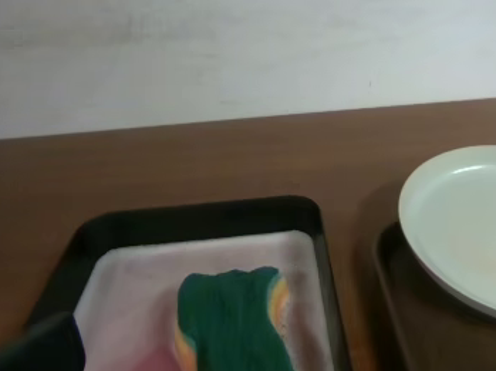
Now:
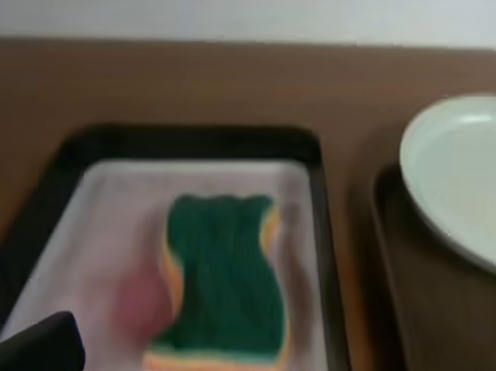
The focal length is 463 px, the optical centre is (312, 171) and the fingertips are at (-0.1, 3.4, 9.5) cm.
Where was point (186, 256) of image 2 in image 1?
[198, 337]
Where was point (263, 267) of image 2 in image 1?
[274, 340]
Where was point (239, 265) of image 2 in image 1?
[249, 341]
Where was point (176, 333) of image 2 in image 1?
out of view
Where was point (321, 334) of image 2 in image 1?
out of view
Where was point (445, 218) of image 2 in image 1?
[450, 271]
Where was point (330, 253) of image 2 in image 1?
[337, 319]
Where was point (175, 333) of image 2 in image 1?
out of view
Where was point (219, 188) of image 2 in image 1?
[226, 264]
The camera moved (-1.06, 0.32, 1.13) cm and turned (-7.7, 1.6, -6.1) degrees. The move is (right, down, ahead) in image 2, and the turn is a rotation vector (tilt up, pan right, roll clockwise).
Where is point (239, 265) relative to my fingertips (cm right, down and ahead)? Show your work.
Same point in image 1: (249, 341)
Lens distortion: small, but the shift is too small to rely on once the turn is undone
Depth by eye ≈ 25.9 cm
Right of the camera = (x - centre x) · depth / focal length = (239 - 312) · 25.9 / 463 = -4.1 cm
Down from the camera = (y - centre y) · depth / focal length = (265 - 171) · 25.9 / 463 = 5.3 cm
From the fingertips = (right, down, depth) - fingertips = (-4.1, 5.3, 25.9) - (-0.1, 3.4, 9.5) = (-4.0, 1.9, 16.4) cm
Between the fingers? no
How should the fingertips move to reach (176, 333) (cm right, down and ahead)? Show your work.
Same point in image 1: out of view, so can't triangulate
Depth by eye ≈ 22.5 cm
Right of the camera = (x - centre x) · depth / focal length = (176 - 312) · 22.5 / 463 = -6.6 cm
Down from the camera = (y - centre y) · depth / focal length = (333 - 171) · 22.5 / 463 = 7.9 cm
From the fingertips = (right, down, depth) - fingertips = (-6.6, 7.9, 22.5) - (-0.1, 3.4, 9.5) = (-6.5, 4.5, 13.0) cm
Between the fingers? no
